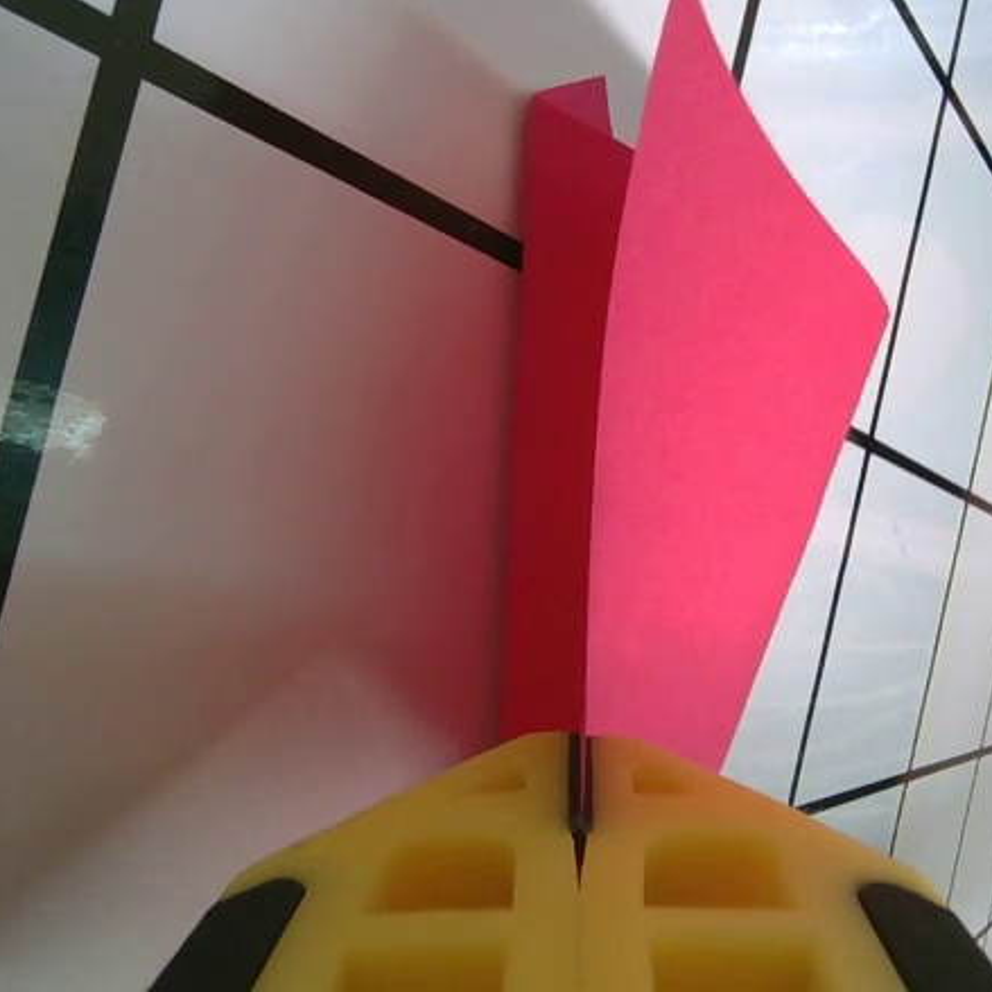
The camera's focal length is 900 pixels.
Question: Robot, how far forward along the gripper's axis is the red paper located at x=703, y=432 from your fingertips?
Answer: 0.032 m

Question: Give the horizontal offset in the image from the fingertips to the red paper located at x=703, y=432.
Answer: 0.015 m to the right

